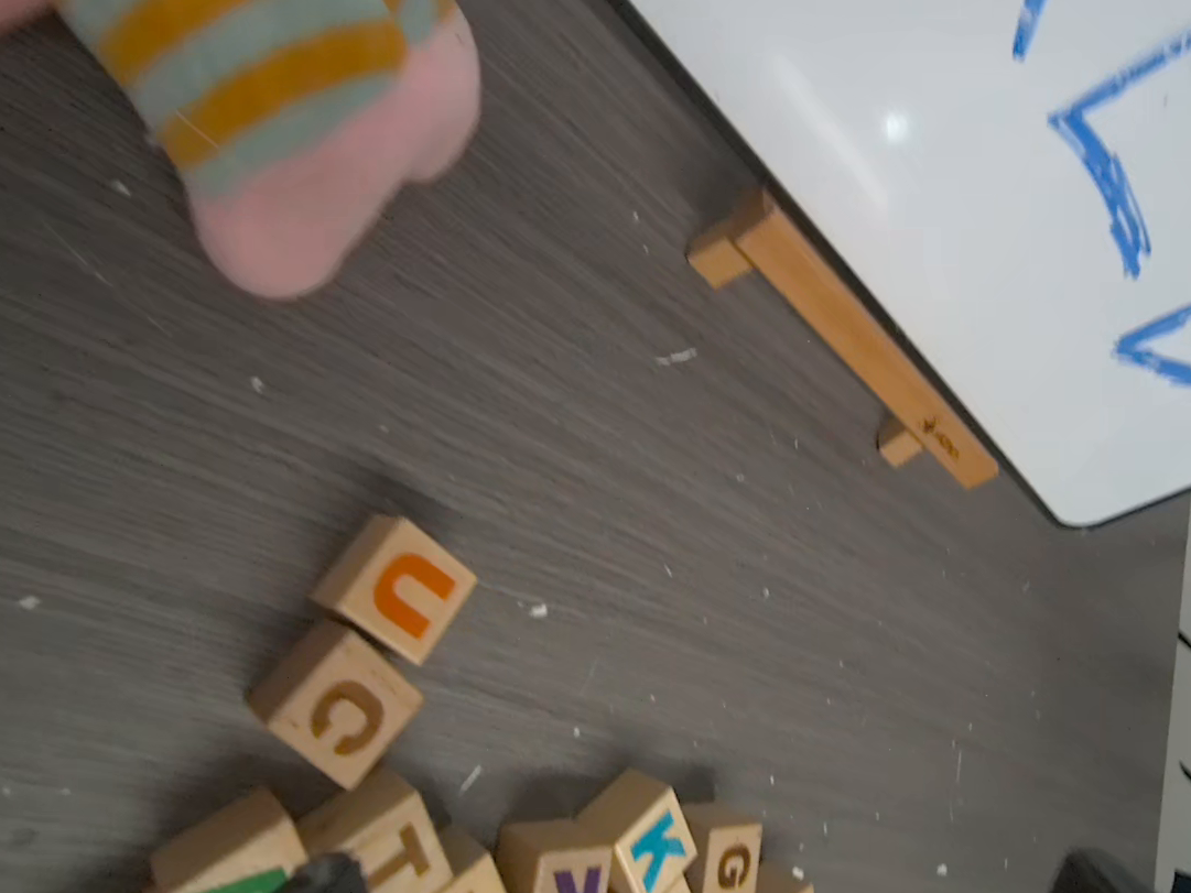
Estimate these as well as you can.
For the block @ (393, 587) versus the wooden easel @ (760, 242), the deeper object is the wooden easel.
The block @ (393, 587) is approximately 3.6cm in width.
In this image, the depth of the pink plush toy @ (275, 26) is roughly 15.9cm.
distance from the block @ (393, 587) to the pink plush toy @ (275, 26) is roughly 13.2cm
